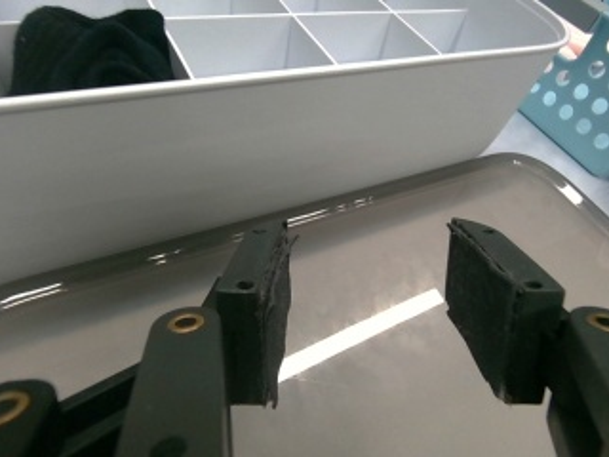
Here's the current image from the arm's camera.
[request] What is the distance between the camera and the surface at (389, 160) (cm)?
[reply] about 19.4 cm
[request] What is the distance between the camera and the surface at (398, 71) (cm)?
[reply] about 14.4 cm
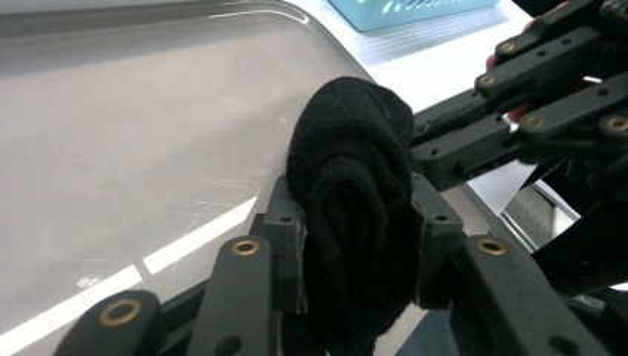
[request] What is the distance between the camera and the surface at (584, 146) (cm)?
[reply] about 10.6 cm
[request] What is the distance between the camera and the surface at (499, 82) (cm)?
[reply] about 13.2 cm
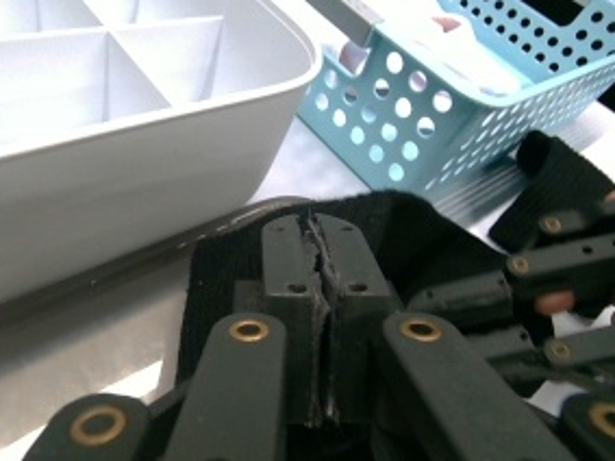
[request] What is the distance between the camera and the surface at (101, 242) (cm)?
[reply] about 16.1 cm
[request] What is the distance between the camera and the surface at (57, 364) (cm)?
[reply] about 15.1 cm
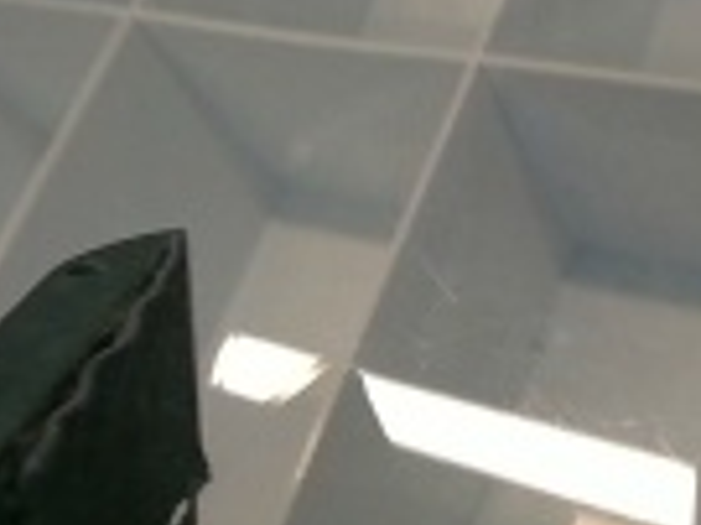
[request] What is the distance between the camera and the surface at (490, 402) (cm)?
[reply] about 17.0 cm
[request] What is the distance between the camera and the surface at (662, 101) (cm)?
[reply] about 14.0 cm
